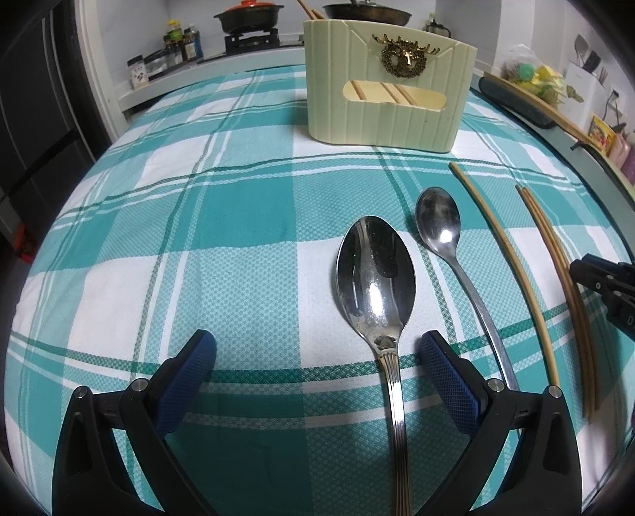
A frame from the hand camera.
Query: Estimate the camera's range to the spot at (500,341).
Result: about 10.3 centimeters
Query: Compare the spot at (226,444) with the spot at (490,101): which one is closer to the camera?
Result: the spot at (226,444)
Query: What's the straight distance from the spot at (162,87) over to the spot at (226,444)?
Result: about 77.8 centimeters
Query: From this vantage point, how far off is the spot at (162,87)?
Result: about 44.9 centimeters
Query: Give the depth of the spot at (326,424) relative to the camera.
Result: about 9.0 centimeters
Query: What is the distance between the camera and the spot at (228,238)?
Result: about 15.1 centimeters
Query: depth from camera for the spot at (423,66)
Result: about 14.0 centimeters
